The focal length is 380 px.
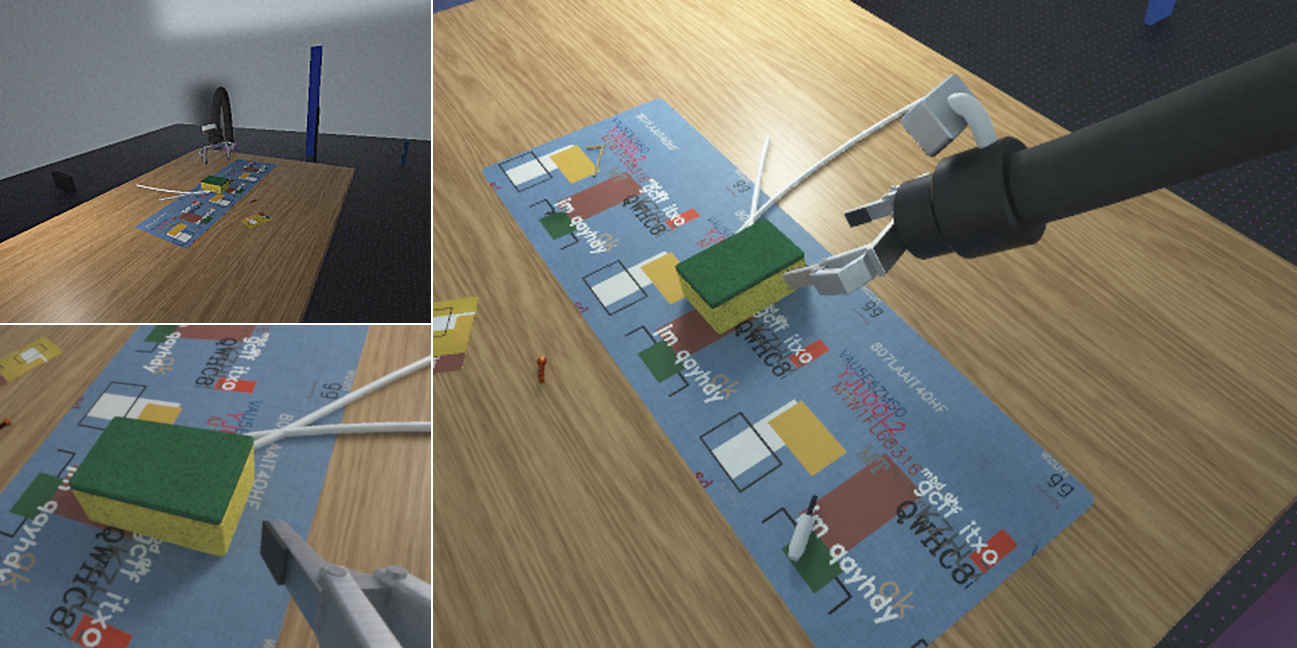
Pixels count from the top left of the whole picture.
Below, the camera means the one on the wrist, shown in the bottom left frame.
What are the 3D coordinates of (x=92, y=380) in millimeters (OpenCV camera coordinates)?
(-118, -103, 359)

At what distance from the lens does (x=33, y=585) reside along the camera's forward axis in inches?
8.76

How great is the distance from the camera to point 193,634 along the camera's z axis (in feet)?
0.649

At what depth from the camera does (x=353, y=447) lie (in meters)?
0.271

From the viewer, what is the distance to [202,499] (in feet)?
0.666

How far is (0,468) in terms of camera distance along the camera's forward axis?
29.4 cm

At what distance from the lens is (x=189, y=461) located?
0.727 ft

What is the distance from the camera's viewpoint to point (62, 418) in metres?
0.326

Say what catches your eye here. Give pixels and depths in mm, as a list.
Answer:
- card [19,363]: 395 mm
- sponge [167,482]: 213 mm

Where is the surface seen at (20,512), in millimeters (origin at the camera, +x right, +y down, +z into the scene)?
(-142, 19, 261)

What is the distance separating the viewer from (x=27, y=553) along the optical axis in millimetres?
238

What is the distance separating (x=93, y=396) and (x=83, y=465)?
13.5 centimetres
